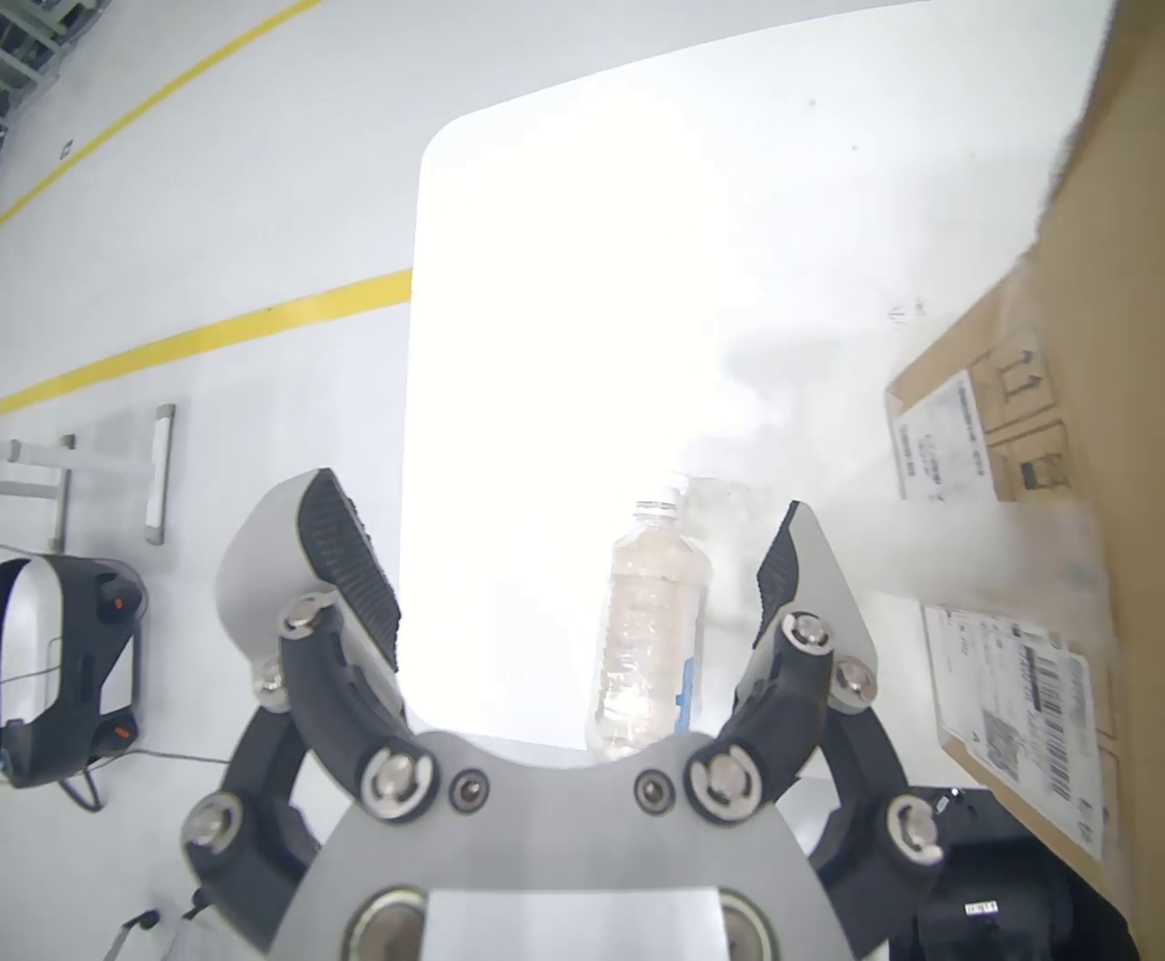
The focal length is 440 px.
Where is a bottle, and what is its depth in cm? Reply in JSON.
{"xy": [661, 575], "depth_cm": 31.4}
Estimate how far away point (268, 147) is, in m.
1.490
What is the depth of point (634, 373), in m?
0.347
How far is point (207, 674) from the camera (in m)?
1.251
